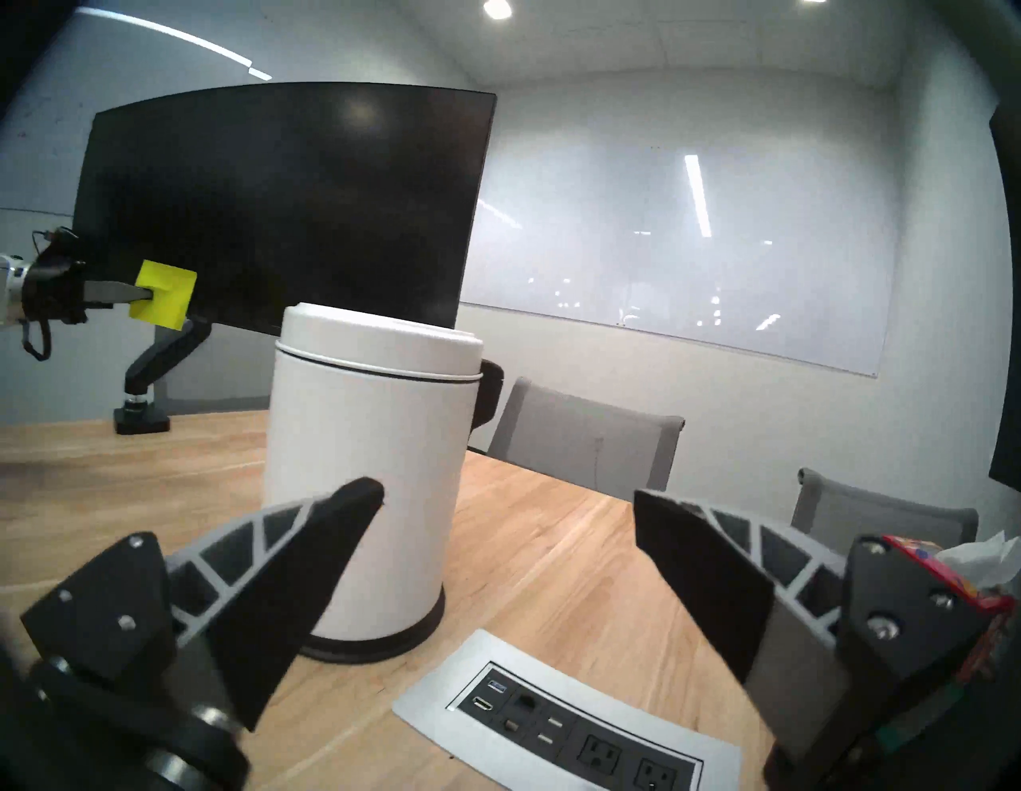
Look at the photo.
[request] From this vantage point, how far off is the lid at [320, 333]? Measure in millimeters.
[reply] 248 millimeters
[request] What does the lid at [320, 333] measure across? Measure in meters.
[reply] 0.037 meters
